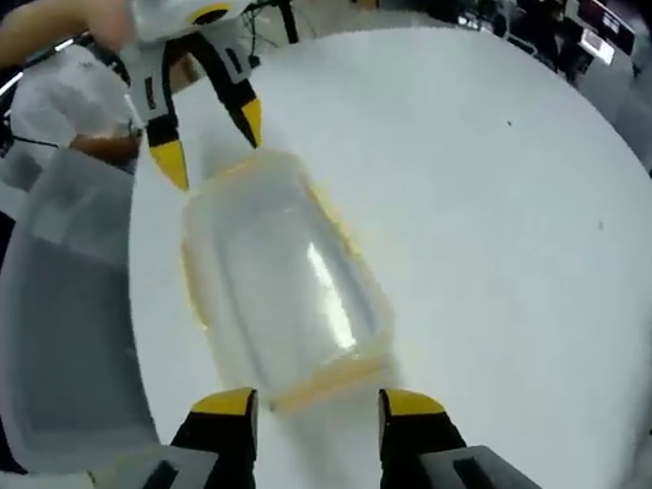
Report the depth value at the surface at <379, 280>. 0.221 metres
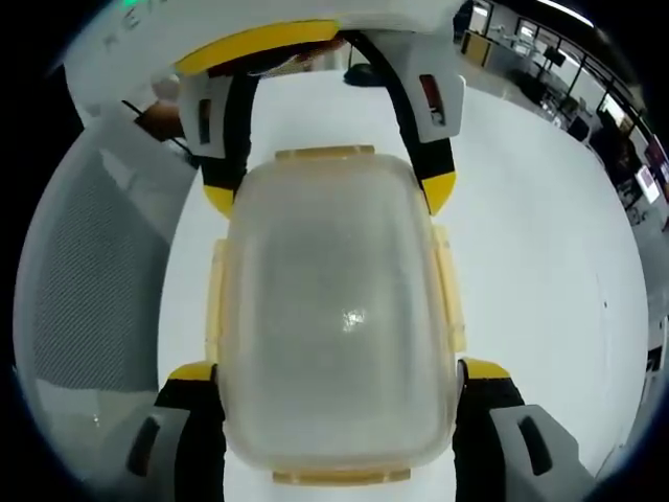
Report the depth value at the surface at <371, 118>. 0.249 metres
